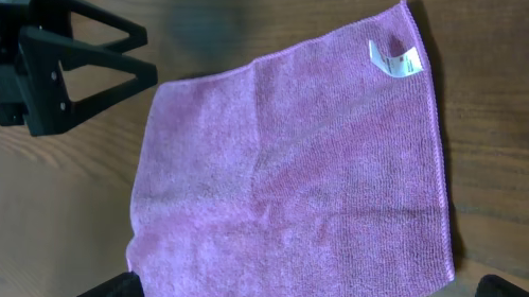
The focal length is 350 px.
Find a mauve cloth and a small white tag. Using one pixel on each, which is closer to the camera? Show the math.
Mauve cloth: pixel (291, 242), depth ≈ 25.3 cm
Small white tag: pixel (401, 66), depth ≈ 22.3 cm
Compare the depths: 22.3 < 25.3
Answer: small white tag
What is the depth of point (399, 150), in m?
0.22
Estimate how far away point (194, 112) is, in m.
0.32
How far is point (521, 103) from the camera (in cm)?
19.3
